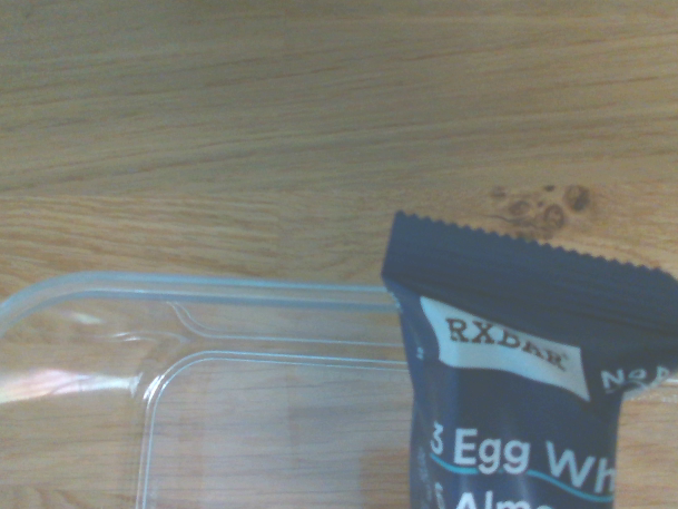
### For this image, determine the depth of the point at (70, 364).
About 23.8 cm

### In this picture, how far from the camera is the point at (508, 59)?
About 22.0 cm

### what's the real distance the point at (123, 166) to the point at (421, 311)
About 15.6 cm

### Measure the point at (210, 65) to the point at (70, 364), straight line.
About 11.7 cm

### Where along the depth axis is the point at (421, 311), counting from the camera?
About 12.6 cm

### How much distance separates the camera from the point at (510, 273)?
About 12.7 cm

